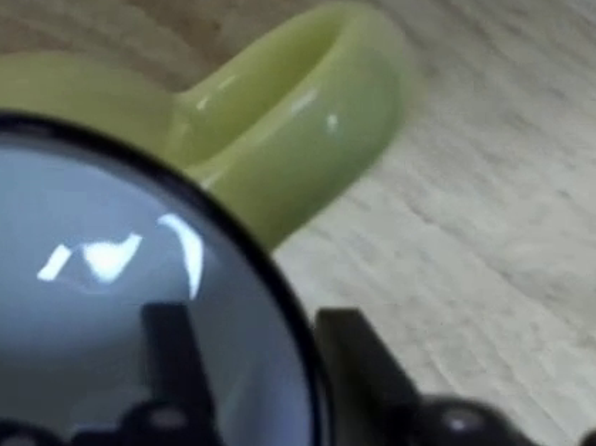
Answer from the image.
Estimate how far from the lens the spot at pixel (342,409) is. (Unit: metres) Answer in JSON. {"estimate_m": 0.156}
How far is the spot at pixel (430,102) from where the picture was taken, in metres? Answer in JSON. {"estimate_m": 0.223}
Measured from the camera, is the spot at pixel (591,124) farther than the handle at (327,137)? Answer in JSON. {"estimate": true}
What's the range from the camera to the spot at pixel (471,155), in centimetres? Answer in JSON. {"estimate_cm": 22.7}
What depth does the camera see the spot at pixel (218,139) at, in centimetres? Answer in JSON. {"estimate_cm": 16.6}
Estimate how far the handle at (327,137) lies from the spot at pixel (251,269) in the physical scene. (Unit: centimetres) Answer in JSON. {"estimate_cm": 2.6}
